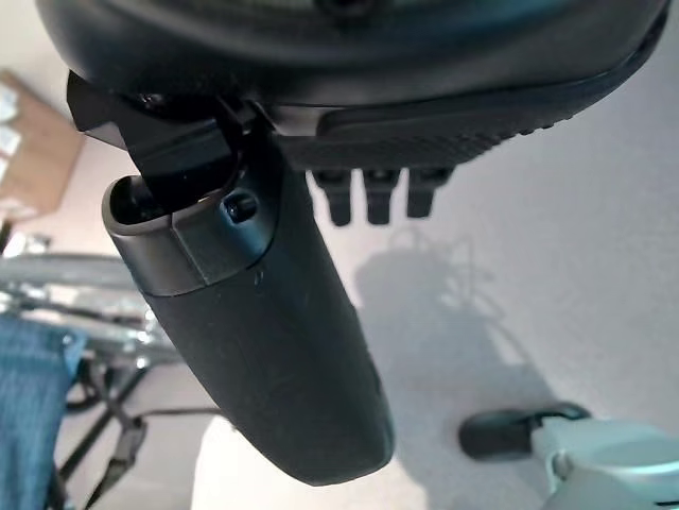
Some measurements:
Q1. the depth at pixel <520, 285>? Tell me briefly.
A1. The image puts pixel <520, 285> at a depth of 52.4 centimetres.

Q2. quick q: pixel <353, 324> farther from cam than pixel <514, 464>?
A2. nope

Q3. Is pixel <301, 446> nearer the camera than pixel <184, 170>, or is it the reverse? Use a full sentence.
A3. Looking at pixel <301, 446> and pixel <184, 170>, what sits nearer the lens is pixel <184, 170>.

